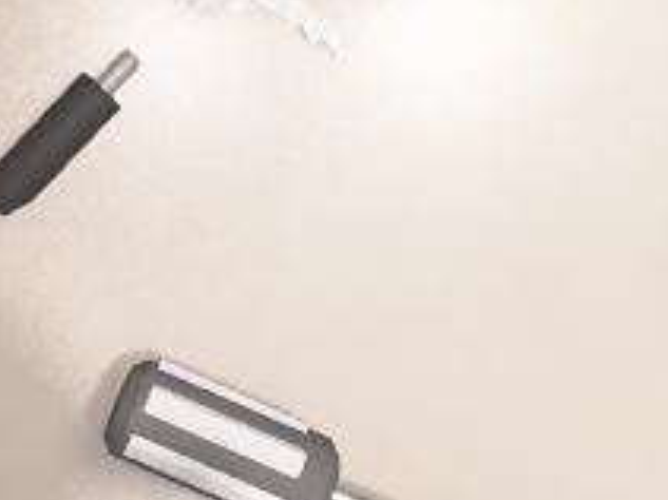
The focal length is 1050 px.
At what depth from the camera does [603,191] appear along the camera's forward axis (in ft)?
0.856

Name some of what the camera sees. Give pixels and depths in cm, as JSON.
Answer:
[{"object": "plug", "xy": [58, 137], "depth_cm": 22.9}, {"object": "screwdriver", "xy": [296, 479], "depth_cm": 24.1}]

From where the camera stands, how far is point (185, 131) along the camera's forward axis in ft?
0.803

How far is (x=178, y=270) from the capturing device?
0.826 feet

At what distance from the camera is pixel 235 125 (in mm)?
246

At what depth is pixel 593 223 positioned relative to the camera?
26.2 centimetres

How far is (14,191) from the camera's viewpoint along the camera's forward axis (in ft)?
0.757
